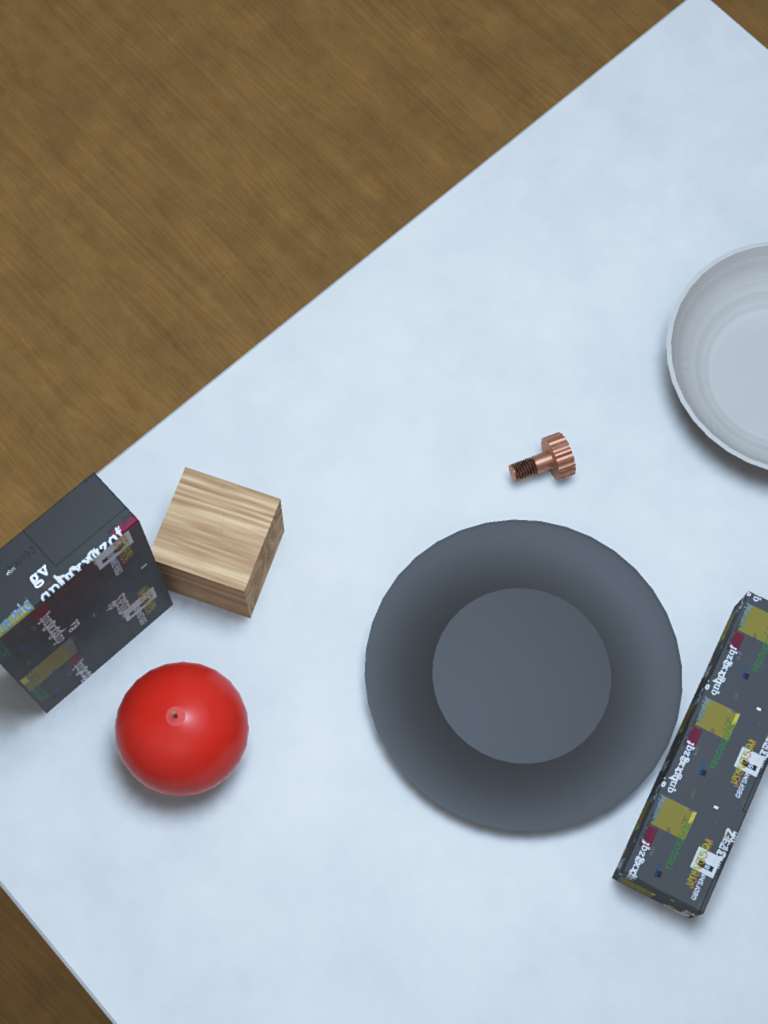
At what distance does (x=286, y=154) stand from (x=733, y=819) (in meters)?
1.293

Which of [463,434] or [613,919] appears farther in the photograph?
[463,434]

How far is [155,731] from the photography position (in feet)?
2.747

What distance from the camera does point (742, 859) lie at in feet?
2.920

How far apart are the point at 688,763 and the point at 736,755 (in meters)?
0.028

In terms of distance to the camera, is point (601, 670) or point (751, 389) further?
point (751, 389)

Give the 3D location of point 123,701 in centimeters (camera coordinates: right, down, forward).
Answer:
(-14.8, 10.8, 86.0)

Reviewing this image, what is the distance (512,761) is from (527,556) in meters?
0.126

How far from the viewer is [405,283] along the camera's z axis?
100.8cm

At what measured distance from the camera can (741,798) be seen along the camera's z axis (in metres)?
0.864

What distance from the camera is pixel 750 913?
2.887ft

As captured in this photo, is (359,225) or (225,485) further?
(359,225)

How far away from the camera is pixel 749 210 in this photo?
103.2 centimetres

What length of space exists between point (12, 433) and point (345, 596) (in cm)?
97.7

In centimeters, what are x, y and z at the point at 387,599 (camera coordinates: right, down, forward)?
(0.2, 5.3, 92.1)

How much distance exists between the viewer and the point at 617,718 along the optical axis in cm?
90.8

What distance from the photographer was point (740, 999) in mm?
864

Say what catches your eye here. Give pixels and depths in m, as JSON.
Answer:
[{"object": "box", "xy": [706, 773], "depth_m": 0.869}, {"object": "plate", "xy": [523, 675], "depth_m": 0.919}]
